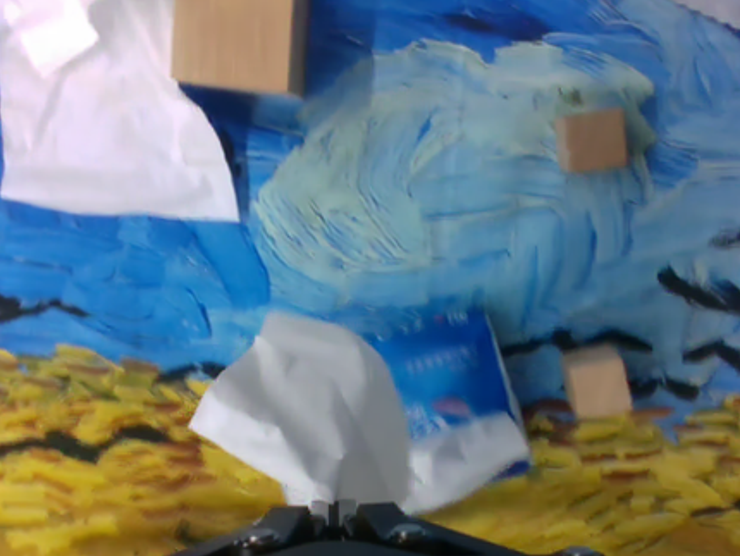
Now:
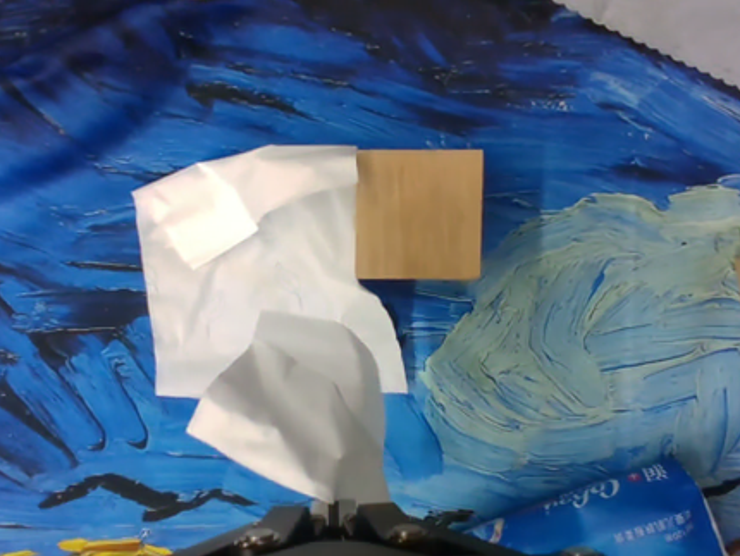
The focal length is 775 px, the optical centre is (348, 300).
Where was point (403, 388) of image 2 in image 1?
[236, 216]
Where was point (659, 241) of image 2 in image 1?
[484, 94]
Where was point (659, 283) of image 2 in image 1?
[482, 135]
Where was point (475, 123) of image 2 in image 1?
out of view
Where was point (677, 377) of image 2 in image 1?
[493, 231]
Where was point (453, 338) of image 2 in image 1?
[284, 171]
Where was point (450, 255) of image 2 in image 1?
[259, 65]
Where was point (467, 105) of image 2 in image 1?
out of view
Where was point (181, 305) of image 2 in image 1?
[30, 112]
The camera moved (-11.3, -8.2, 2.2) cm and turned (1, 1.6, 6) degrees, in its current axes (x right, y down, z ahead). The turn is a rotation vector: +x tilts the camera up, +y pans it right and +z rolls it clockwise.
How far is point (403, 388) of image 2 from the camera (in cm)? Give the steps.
Match in image 1: (236, 216)
Lens distortion: small
Without the rotation = (236, 216) rotated by (-1, -1.6, -6) degrees = (207, 243)
Disparity in x = 207 - 403 = -196 px
Pixels from centre = 207 - 348 = -141 px
Depth = (focal length * move right - pixels from centre * move ahead) / disparity = (775 * (-11.3) - (-141) * 2.2) / (-196) = (-8757.5 - (-310.2)) / (-196) = -8447.3 / (-196) = 43.1 cm
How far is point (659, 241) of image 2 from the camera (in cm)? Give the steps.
Match in image 1: (484, 94)
Lens distortion: small
Without the rotation = (484, 94) rotated by (-1, -1.6, -6) degrees = (440, 97)
Disparity in x = 440 - 659 = -219 px
Pixels from centre = 440 - 348 = 92 px
Depth = (focal length * move right - pixels from centre * move ahead) / disparity = (775 * (-11.3) - 92 * 2.2) / (-219) = (-8757.5 - 202.4) / (-219) = -8959.9 / (-219) = 40.9 cm
